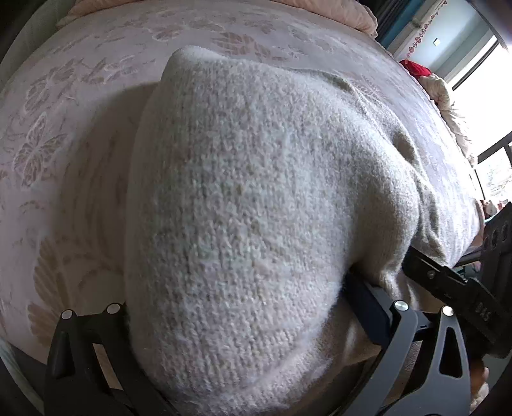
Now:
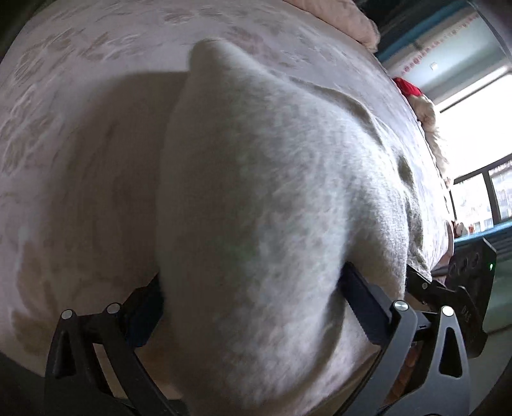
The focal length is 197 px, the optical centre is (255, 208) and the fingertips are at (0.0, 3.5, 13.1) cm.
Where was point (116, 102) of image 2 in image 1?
[116, 118]
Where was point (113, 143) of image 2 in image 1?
[116, 150]
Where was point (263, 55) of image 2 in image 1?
[255, 54]
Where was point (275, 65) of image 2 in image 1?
[267, 60]
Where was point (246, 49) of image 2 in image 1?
[237, 50]
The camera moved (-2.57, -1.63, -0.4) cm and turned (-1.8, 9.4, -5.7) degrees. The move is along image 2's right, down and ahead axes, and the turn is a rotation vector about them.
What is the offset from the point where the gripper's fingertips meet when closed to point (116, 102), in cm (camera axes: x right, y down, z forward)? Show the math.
Same point in image 1: (116, 118)
Lens distortion: too large to triangulate
Depth ≈ 11.7 cm
Right of the camera ≈ -11.7 cm
Down from the camera ≈ -8.9 cm
From the fingertips = (right, down, depth) - fingertips = (-11.7, -8.9, 11.7) - (0.0, 3.5, 13.1) = (-11.7, -12.4, -1.4) cm
Would the fingertips close on that exact spot? no
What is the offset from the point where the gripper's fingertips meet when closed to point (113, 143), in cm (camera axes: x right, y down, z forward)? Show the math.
Same point in image 1: (116, 150)
Lens distortion: too large to triangulate
Depth ≈ 11.1 cm
Right of the camera ≈ -10.5 cm
Down from the camera ≈ -4.8 cm
From the fingertips = (right, down, depth) - fingertips = (-10.5, -4.8, 11.1) - (0.0, 3.5, 13.1) = (-10.5, -8.3, -2.0) cm
Would the fingertips close on that exact spot? no
